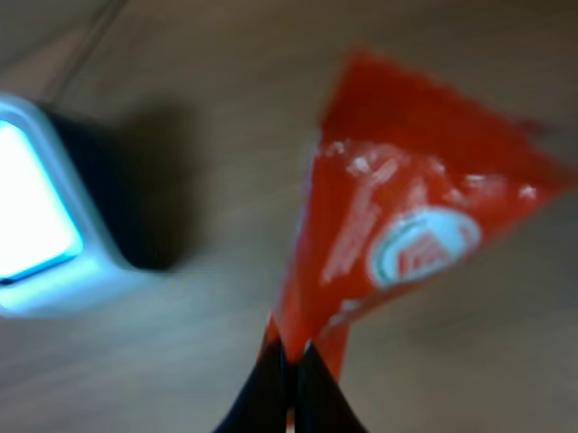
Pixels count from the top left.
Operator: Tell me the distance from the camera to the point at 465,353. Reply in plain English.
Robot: Close to 0.229 m.
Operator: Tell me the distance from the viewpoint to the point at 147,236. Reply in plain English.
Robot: Approximately 0.273 m.
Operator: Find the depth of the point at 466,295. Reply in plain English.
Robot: Somewhere near 0.229 m.
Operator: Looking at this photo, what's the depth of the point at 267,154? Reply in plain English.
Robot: I'd estimate 0.255 m.
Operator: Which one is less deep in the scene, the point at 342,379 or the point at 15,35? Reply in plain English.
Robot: Going with the point at 342,379.
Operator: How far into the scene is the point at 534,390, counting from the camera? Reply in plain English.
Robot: It's about 0.220 m away.
